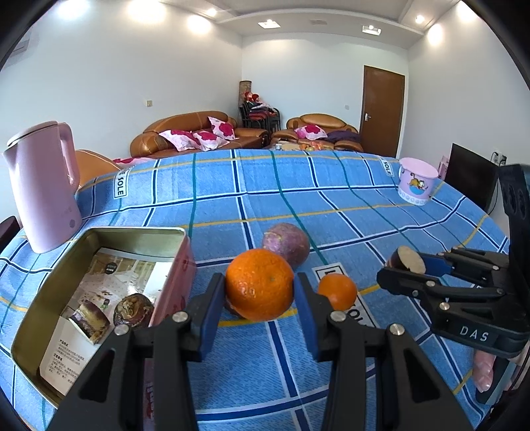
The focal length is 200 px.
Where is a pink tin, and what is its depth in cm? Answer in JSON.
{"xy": [416, 174], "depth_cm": 32.7}
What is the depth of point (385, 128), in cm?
317.1
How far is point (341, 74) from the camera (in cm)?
293.6
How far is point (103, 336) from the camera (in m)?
0.119
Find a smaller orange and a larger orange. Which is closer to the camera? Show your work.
Smaller orange: at (335, 286), depth ≈ 16.0 cm
Larger orange: at (258, 277), depth ≈ 11.1 cm
Compare the depths: 11.1 < 16.0
Closer: larger orange
